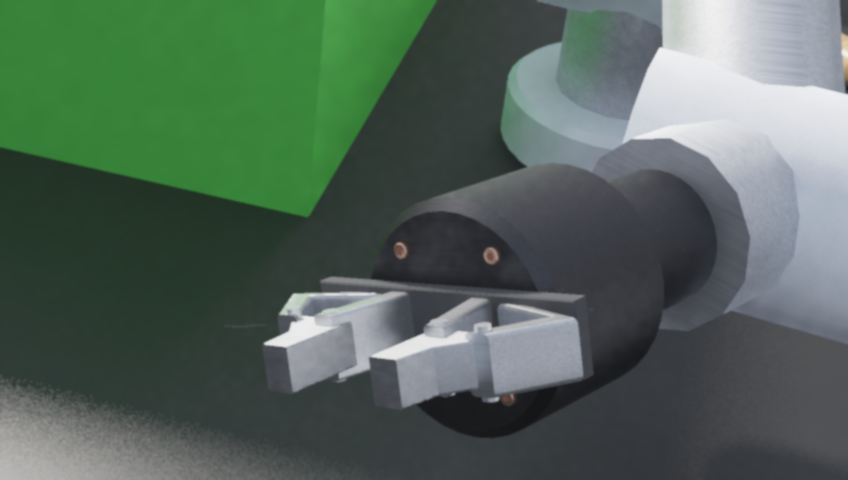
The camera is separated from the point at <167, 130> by 72.8 centimeters.
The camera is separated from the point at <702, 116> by 55.4 centimeters.
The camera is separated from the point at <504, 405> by 44.7 centimeters.
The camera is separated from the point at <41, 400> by 60.5 centimeters.
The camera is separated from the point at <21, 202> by 71.9 centimeters.
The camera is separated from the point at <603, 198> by 46.6 centimeters.
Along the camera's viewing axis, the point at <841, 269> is 54.2 centimeters out.
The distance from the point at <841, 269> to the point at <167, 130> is 33.2 centimeters.
